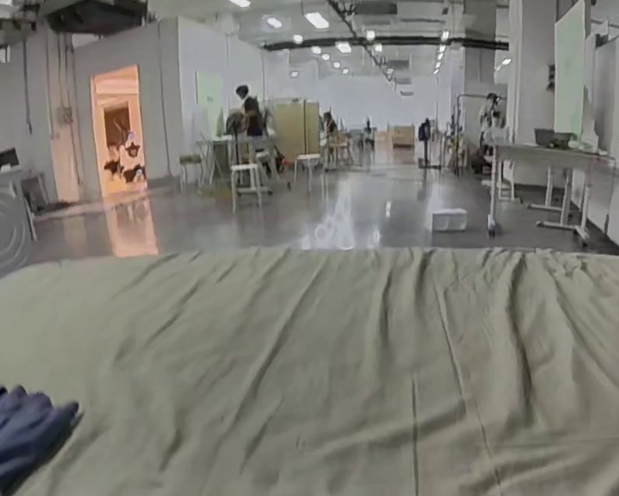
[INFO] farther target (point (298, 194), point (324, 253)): Point (298, 194).
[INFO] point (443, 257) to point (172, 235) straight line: 3.38 m.
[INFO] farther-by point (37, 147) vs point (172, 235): 2.82 m.
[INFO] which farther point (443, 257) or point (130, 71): Point (130, 71).
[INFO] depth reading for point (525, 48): 5.08 m.
